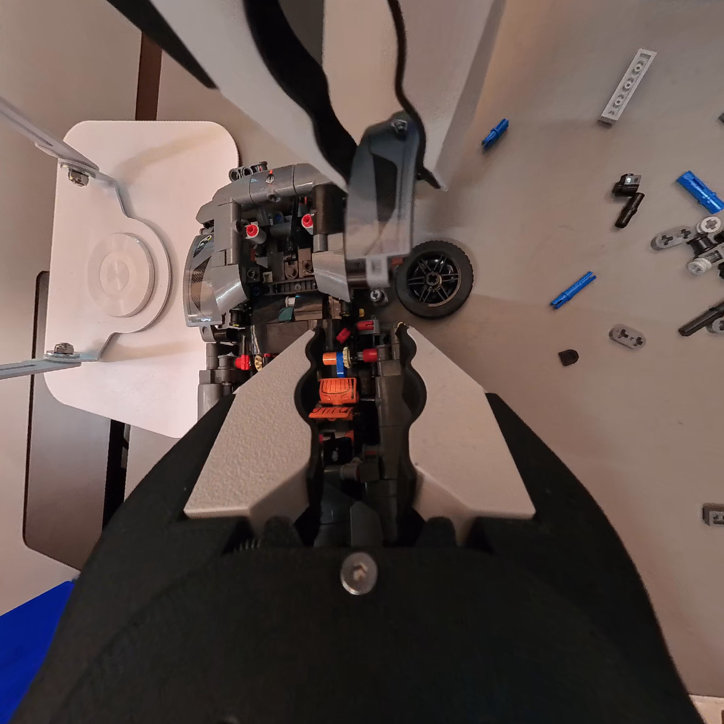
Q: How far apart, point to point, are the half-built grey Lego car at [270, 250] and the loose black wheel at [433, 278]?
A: 92 millimetres
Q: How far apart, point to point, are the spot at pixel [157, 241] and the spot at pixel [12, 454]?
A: 255 millimetres
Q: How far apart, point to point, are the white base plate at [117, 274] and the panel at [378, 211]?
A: 225 millimetres
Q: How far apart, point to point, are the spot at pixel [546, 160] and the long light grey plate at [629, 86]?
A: 44 millimetres
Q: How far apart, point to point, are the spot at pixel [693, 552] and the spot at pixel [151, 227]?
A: 388 millimetres
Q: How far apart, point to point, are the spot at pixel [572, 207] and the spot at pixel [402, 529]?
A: 186 millimetres
